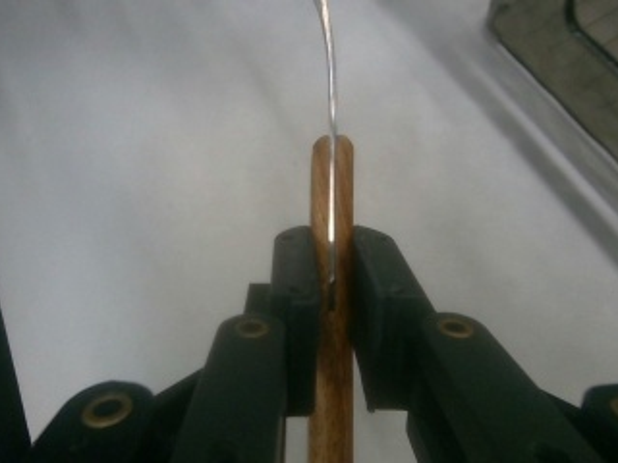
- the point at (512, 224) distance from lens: 0.152 m
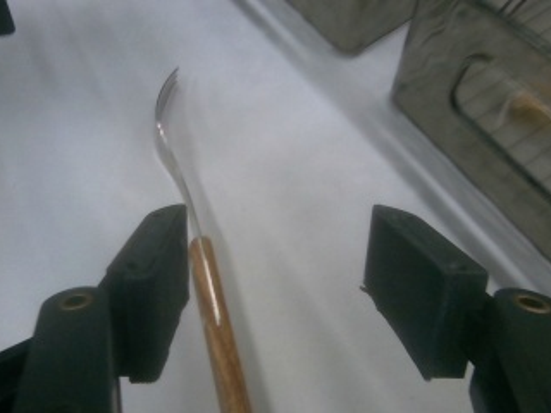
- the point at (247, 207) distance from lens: 0.188 m
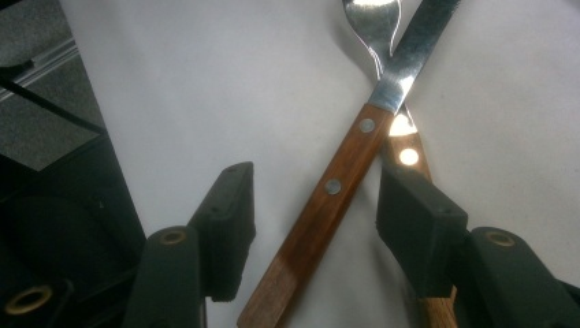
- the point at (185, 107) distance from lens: 0.147 m
